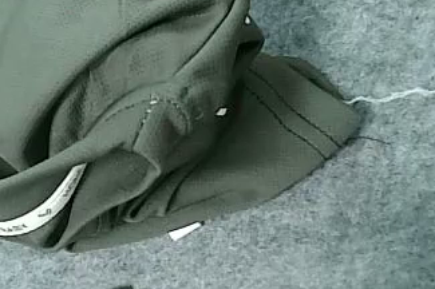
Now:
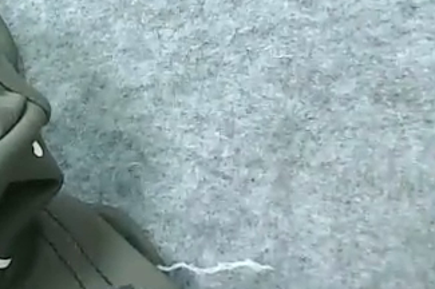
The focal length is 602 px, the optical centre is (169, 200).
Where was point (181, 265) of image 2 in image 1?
[359, 99]
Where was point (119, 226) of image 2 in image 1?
[305, 72]
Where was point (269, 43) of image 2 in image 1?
out of view
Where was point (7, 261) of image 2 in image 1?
[225, 110]
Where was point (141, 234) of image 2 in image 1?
[322, 77]
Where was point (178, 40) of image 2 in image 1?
out of view
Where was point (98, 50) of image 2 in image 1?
out of view
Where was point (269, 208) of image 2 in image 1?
[433, 40]
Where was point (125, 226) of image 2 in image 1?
[308, 72]
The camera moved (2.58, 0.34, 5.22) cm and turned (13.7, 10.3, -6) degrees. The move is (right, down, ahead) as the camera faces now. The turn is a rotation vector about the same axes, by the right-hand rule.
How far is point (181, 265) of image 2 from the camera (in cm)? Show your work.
Match in image 1: (359, 99)
Lens distortion: small
Without the rotation = (359, 99) rotated by (-13.7, -10.3, 6) degrees = (246, 259)
Disparity in x = 246 - 181 = 65 px
Pixels from centre = 246 - 169 = 77 px
Depth = (focal length · move right - pixels from centre · move ahead) / disparity = (602 · 2.58 - 77 · 5.22) / 65 = (1553.16 - 401.94) / 65 = 1151.22 / 65 = 17.7 cm
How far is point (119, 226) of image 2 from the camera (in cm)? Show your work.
Match in image 1: (305, 72)
Lens distortion: small
Without the rotation = (305, 72) rotated by (-13.7, -10.3, 6) degrees = (197, 228)
Disparity in x = 197 - 119 = 78 px
Pixels from centre = 197 - 169 = 28 px
Depth = (focal length · move right - pixels from centre · move ahead) / disparity = (602 · 2.58 - 28 · 5.22) / 78 = (1553.16 - 146.16) / 78 = 1407 / 78 = 18.0 cm
